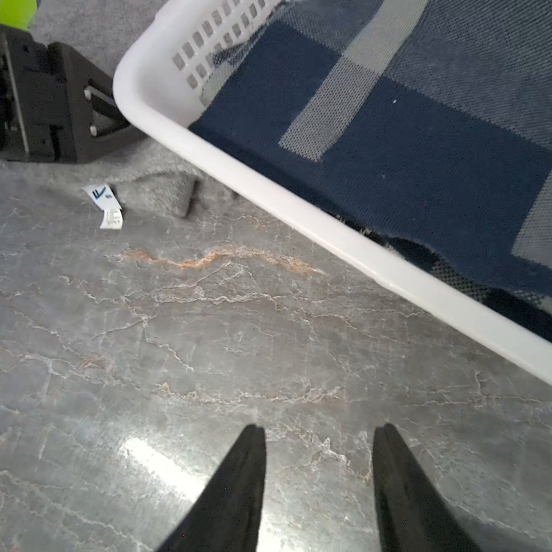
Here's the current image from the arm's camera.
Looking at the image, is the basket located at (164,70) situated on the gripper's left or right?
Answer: left
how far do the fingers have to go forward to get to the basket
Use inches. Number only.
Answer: 6.4
